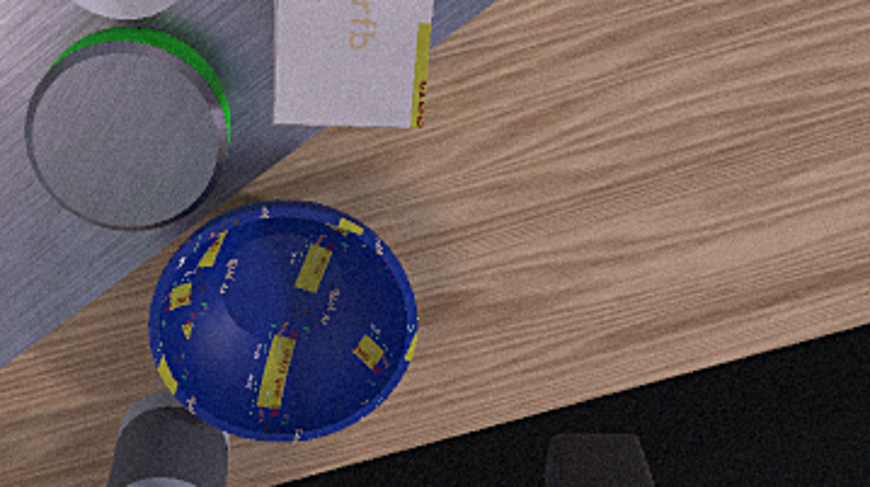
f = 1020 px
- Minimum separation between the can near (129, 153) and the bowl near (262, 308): 0.7 cm
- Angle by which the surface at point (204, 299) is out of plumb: 51°
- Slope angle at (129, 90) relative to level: 0°
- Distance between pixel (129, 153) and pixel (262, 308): 11.2 cm
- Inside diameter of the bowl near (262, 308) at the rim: 11.1 cm
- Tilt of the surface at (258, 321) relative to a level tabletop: 1°
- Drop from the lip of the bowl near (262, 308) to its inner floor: 4.0 cm
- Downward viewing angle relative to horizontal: 63°
